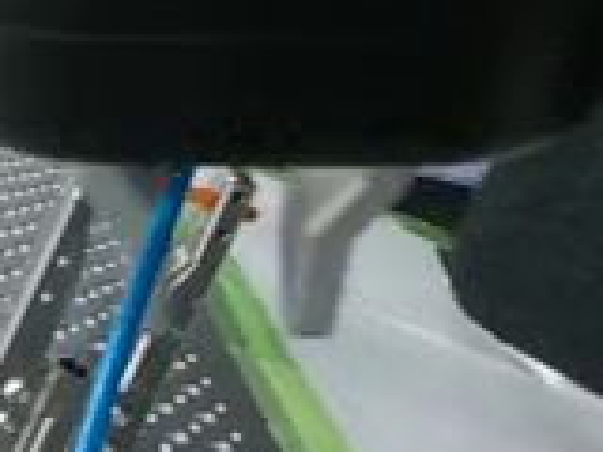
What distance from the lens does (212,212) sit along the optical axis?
194 millimetres

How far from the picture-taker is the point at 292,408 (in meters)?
0.524

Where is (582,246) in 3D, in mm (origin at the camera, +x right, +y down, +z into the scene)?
(197, 15, 850)

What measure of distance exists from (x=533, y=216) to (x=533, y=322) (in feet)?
0.255

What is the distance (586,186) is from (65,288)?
2.317 feet

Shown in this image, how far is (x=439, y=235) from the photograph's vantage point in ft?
3.315

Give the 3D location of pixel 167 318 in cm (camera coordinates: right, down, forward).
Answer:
(-2.3, 1.6, 20.0)

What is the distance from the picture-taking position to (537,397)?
742 millimetres

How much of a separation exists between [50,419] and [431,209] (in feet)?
2.831

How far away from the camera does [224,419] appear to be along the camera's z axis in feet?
1.581

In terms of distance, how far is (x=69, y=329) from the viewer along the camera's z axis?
0.486m

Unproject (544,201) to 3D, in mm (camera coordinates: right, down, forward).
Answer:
(176, -18, 873)

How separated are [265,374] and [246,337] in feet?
0.121

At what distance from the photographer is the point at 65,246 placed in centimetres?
18.5

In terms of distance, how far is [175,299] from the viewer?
19.8 centimetres

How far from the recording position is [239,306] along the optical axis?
1.998 feet

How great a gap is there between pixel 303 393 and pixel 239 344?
0.041 meters

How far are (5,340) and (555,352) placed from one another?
717mm
